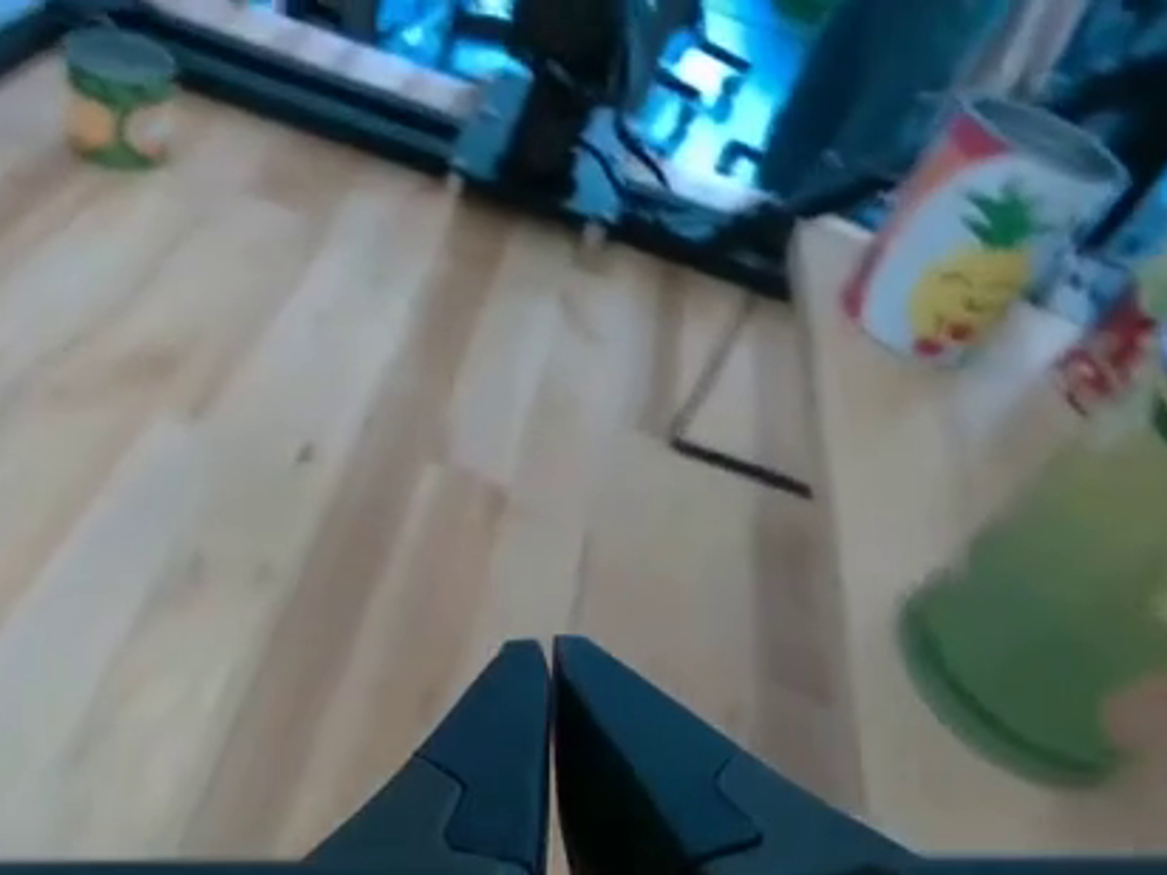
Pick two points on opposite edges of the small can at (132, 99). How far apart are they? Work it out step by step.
Real size ≈ 6.0 cm
Edge pixels: (69, 99), (171, 99)
Size in pixels = 171 - 69 = 102 px
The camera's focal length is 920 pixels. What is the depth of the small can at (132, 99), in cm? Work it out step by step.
Depth = focal length · real size / size in pixels = 920 · 6.0 / 102 = 54.1 cm
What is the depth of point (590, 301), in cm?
62.4
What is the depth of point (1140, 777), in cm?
24.4
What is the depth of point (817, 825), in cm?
6.3
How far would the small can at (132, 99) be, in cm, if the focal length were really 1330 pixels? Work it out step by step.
Depth = focal length · real size / size in pixels = 1330 · 6.0 / 102 = 78.2 cm
